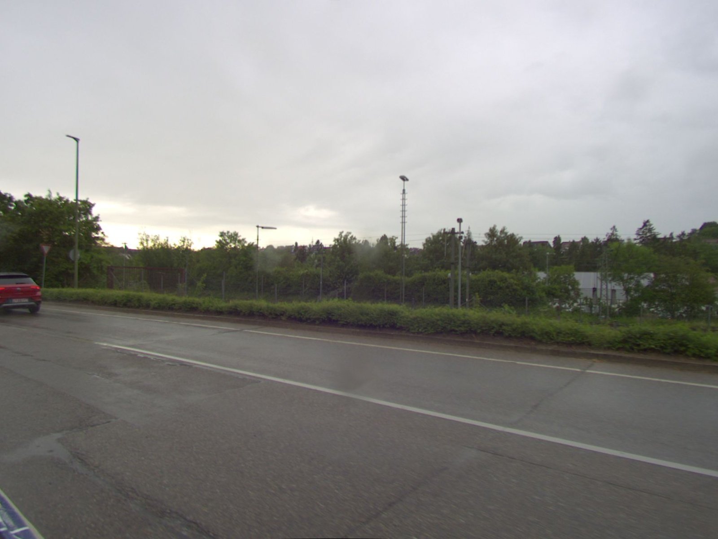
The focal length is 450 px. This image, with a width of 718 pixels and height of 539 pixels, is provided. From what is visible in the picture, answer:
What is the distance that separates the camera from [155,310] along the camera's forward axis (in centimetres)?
1639

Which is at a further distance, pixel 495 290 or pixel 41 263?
pixel 495 290

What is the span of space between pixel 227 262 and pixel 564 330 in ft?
239

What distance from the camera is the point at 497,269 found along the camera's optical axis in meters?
60.9

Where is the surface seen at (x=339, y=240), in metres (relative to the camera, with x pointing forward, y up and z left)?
(73.88, 4.73, 3.25)

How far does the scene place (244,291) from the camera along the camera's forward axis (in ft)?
240

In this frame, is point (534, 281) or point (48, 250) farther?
point (534, 281)

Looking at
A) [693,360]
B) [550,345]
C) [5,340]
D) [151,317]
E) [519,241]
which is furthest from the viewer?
[519,241]

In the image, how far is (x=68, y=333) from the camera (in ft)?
36.0

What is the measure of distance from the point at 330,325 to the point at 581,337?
5.94 m

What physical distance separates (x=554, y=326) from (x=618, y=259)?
158 feet

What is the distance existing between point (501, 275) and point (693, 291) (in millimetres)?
18334

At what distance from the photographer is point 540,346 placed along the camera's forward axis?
8541 mm

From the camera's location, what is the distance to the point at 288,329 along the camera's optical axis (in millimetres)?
11729

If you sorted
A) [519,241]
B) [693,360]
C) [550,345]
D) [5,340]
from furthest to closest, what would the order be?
[519,241] > [5,340] > [550,345] > [693,360]

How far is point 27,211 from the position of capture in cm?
2826

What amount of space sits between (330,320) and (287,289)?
57.9 metres

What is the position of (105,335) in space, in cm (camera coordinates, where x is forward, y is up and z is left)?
(1053, -155, 612)

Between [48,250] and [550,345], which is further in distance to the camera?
[48,250]

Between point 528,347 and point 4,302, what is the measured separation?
1611cm

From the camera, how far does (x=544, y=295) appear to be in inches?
2061

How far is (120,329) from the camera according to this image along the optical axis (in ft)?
39.1

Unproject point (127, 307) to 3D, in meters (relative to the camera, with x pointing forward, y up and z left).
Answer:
(17.55, -1.46, 9.28)
